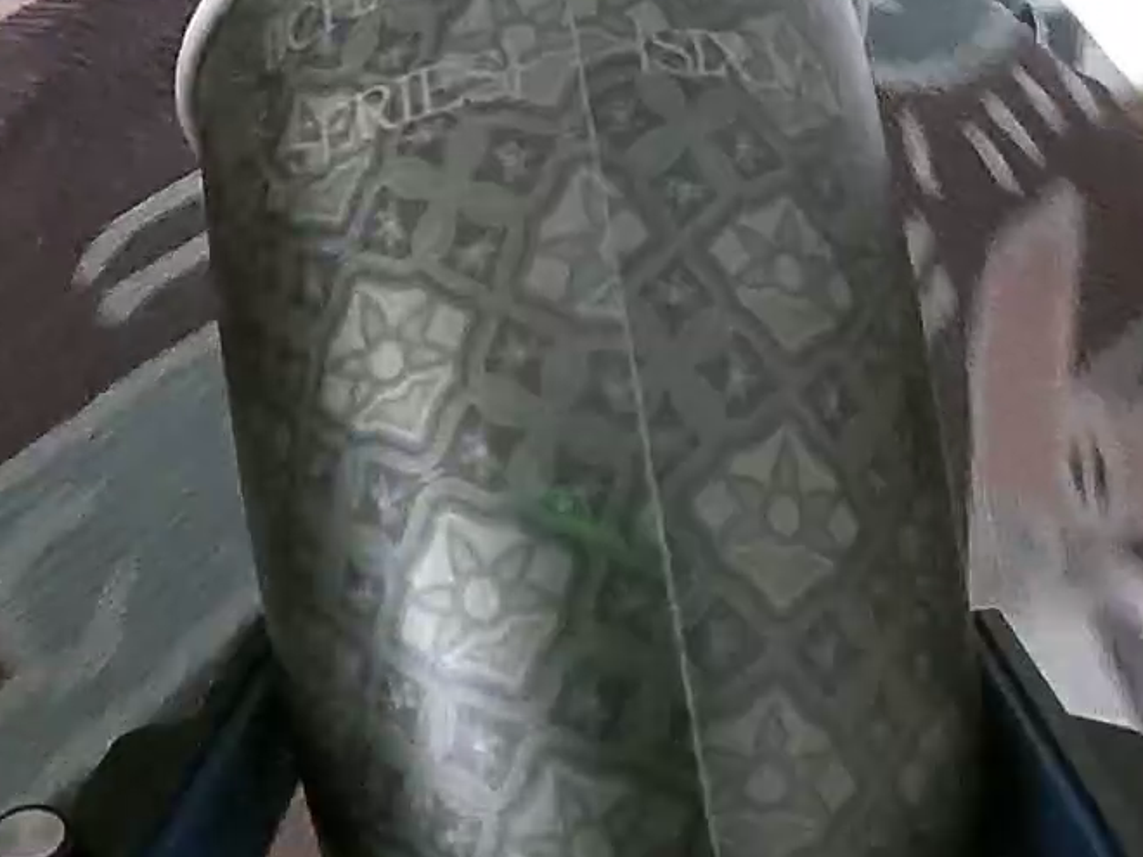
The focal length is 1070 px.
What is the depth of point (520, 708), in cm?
7.6
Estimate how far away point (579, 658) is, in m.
0.08
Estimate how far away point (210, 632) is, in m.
0.21
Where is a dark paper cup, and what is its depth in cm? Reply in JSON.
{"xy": [582, 386], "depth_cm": 8.0}
